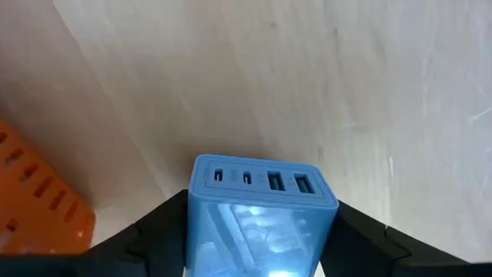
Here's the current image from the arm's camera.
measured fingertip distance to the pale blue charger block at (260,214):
30 mm
